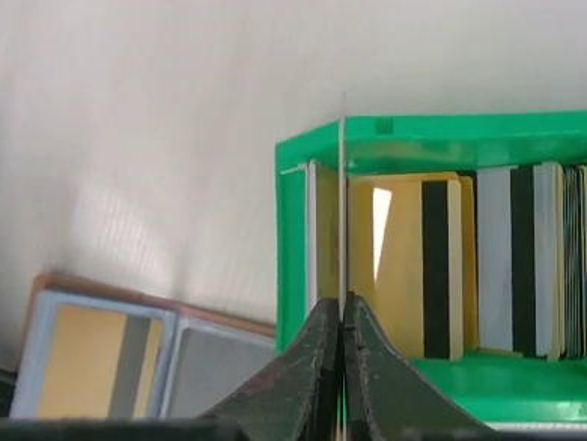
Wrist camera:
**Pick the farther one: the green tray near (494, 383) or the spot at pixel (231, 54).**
the spot at pixel (231, 54)

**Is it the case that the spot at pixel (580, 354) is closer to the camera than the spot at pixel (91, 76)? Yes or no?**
yes

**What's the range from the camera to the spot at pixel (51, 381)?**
31.8 centimeters

